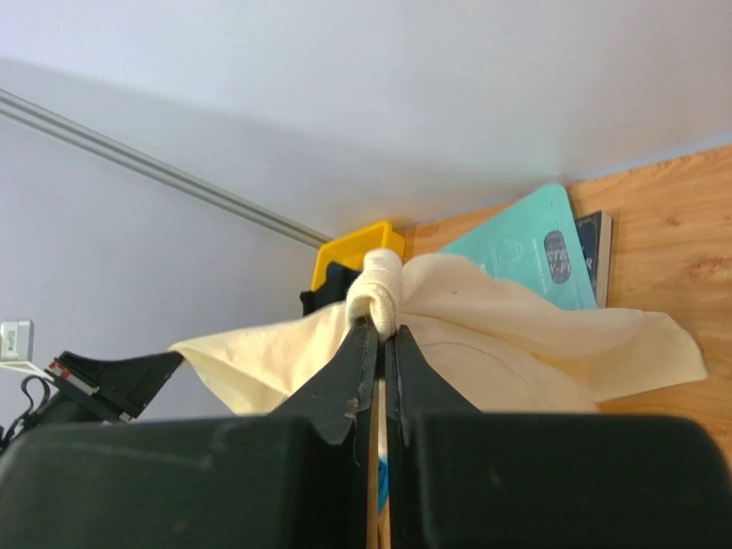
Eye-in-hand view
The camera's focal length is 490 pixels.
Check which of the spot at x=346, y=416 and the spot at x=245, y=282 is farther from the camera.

spot at x=245, y=282

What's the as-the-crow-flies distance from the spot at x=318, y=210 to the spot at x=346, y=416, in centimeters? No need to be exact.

96

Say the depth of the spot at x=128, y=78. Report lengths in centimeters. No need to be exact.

69

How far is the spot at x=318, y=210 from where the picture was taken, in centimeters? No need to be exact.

103

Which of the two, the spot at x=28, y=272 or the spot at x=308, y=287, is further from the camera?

spot at x=308, y=287

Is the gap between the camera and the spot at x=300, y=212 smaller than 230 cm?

Yes.

